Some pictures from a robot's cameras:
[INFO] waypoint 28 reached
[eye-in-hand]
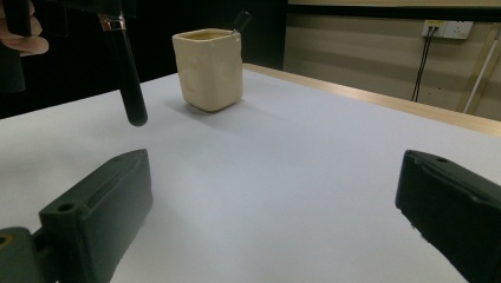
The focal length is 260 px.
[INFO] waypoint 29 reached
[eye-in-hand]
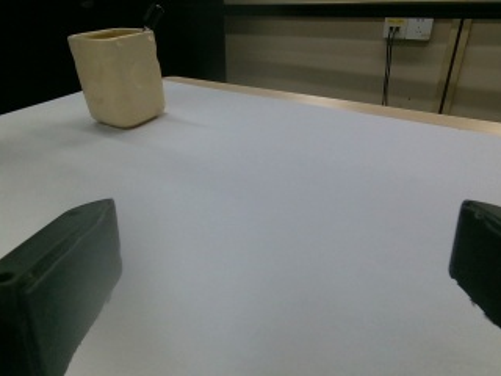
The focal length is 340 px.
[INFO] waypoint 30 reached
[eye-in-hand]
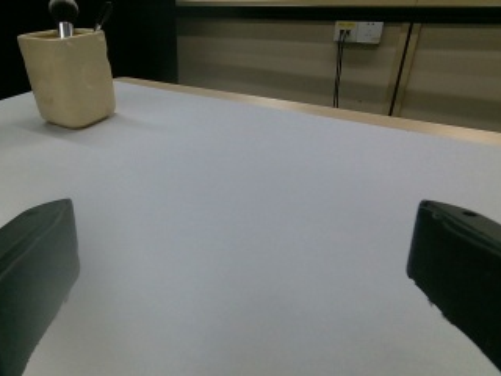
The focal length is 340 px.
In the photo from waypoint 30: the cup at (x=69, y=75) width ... 3.7 inches.
